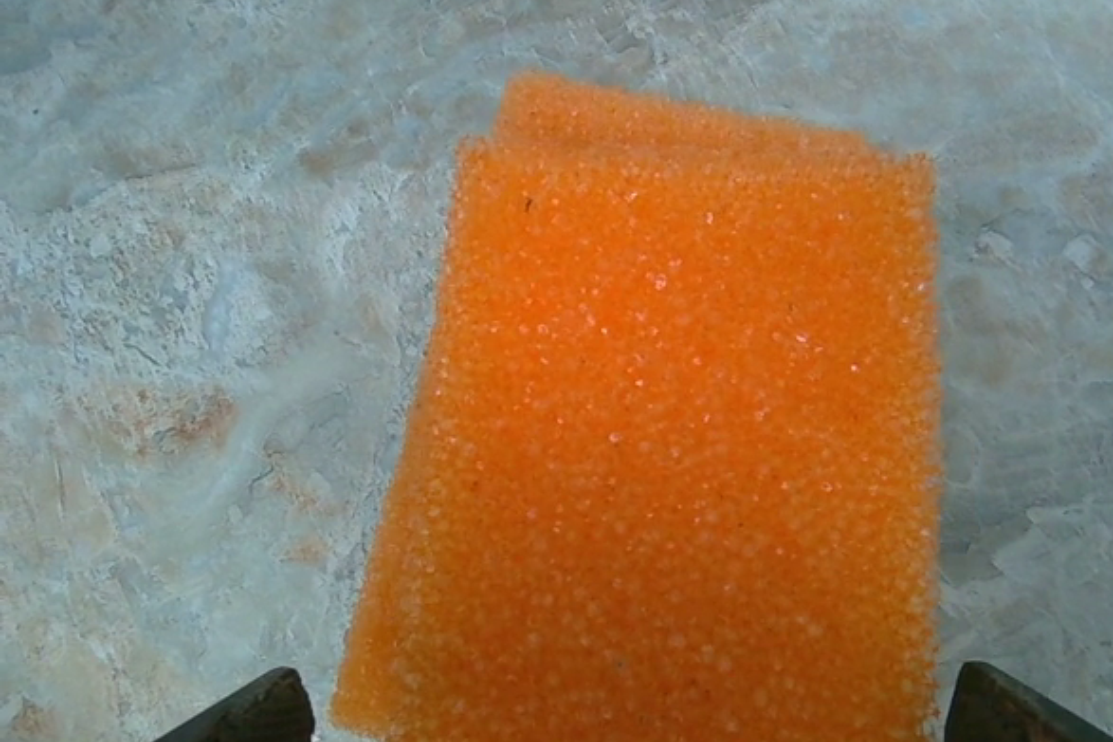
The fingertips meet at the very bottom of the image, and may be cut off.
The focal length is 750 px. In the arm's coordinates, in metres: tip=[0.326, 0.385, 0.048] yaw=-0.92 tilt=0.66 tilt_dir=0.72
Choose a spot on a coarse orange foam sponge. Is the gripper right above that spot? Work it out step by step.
Coarse orange foam sponge: pixel (641, 644)
Where the gripper would land: (629, 707)
Offset right in the picture ≈ 0.002 m
Offset up in the picture ≈ 0.008 m
Picture right, in the arm's axes = (cos(yaw), sin(yaw)) = (cos(-0.92), sin(-0.92)) = (0.606, -0.796)
Picture up, in the arm's axes = (-sin(yaw), cos(yaw)) = (0.796, 0.606)
Move = offset right · picture right + offset up · picture up = 0.002 · (0.606, -0.796) + 0.008 · (0.796, 0.606) = (0.008, 0.003) m
New position = tip + move = (0.326, 0.385) + (0.008, 0.003) = (0.334, 0.388) m
Distance to move = √(0.008² + 0.003²) = 0.009 m
Lined up (within 0.02 m)? 0.009 < 0.02, so yes
